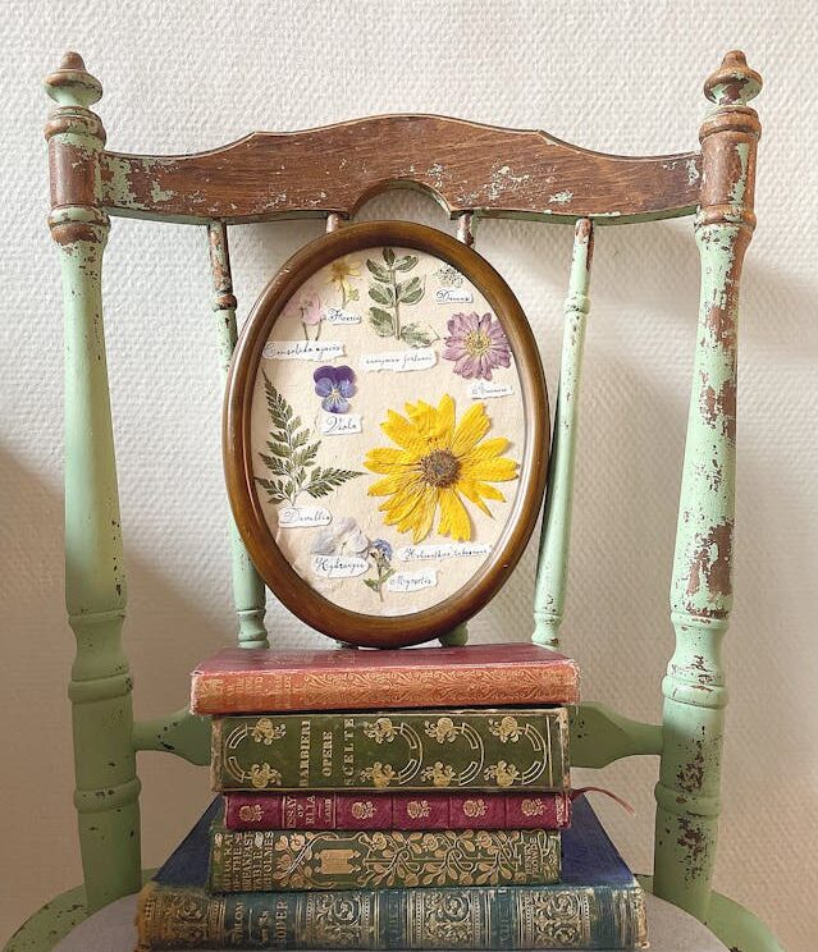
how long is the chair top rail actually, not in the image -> 34.1 centimeters.
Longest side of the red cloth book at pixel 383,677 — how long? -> 18.8 centimeters.
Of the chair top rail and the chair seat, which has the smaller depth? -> The chair seat.
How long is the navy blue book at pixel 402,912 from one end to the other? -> 24.1 centimeters.
